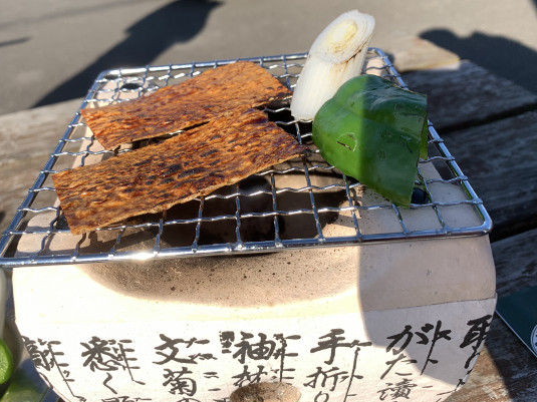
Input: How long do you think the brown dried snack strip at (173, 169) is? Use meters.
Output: about 0.091 meters
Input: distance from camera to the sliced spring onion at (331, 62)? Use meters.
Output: about 0.293 meters
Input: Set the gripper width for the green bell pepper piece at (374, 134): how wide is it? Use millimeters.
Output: about 46 millimeters
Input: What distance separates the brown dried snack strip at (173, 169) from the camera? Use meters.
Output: about 0.270 meters
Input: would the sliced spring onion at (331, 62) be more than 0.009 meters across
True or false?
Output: true
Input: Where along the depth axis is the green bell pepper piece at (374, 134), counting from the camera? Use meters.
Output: about 0.247 meters
